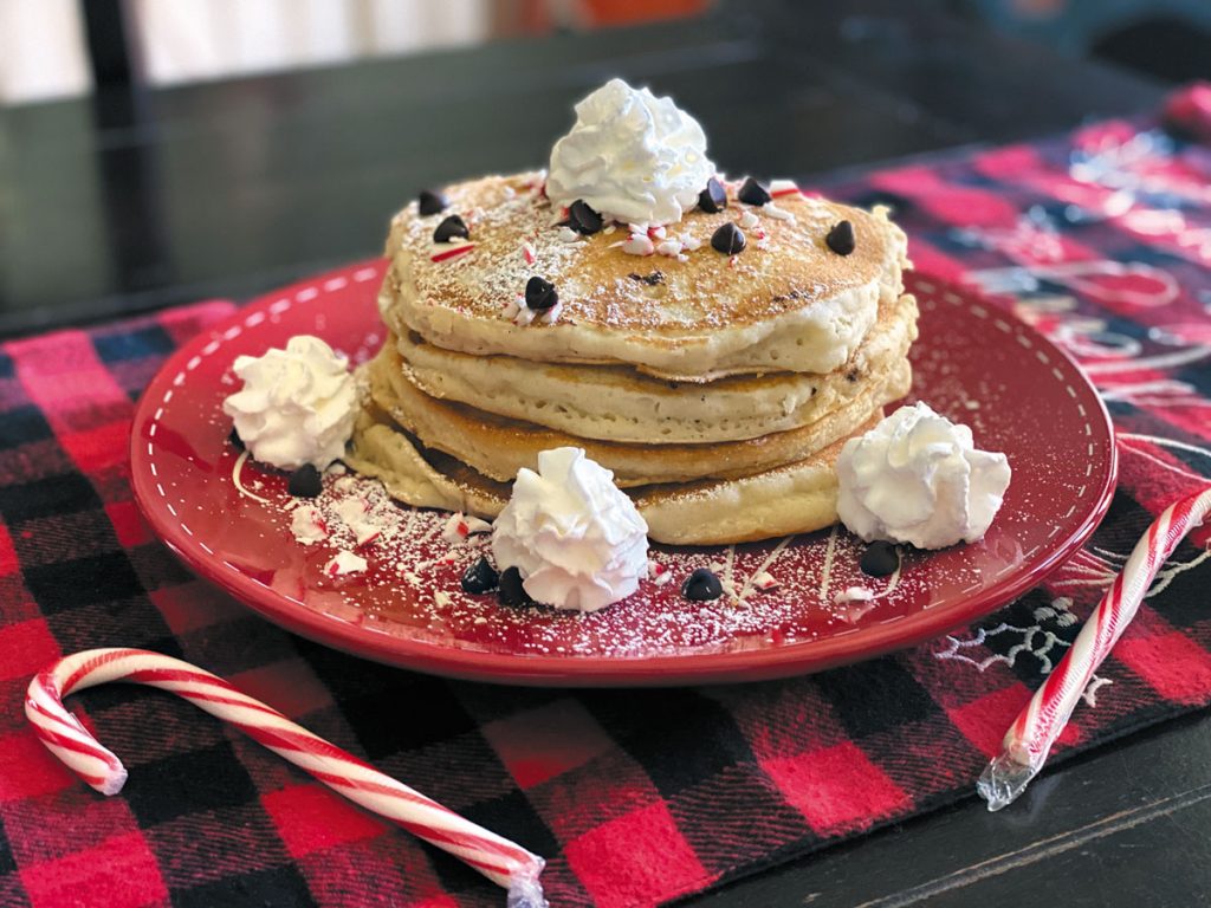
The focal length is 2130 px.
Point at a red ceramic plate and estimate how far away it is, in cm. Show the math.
Pixel: (655, 617)
Edges: (154, 523), (1106, 508)
Span in the image = sqrt((1106 - 154)**2 + (523 - 508)**2) = 952 px
Actual span ~ 25.2 cm
Distance = focal length * actual span / span in the image = 2130 * 25.2 / 952 = 56.4 cm
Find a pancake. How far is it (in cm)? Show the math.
Pixel: (628, 461)
Edges: (376, 403), (895, 399)
Span in the image = sqrt((895 - 376)**2 + (403 - 399)**2) = 519 px
Actual span ~ 14.2 cm
Distance = focal length * actual span / span in the image = 2130 * 14.2 / 519 = 58.3 cm
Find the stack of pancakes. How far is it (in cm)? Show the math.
Pixel: (635, 358)
Edges: (368, 368), (906, 358)
Span in the image = sqrt((906 - 368)**2 + (368 - 358)**2) = 538 px
Actual span ~ 14.5 cm
Distance = focal length * actual span / span in the image = 2130 * 14.5 / 538 = 57.4 cm
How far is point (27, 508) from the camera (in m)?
0.64
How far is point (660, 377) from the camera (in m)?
0.56
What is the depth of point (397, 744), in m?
0.54
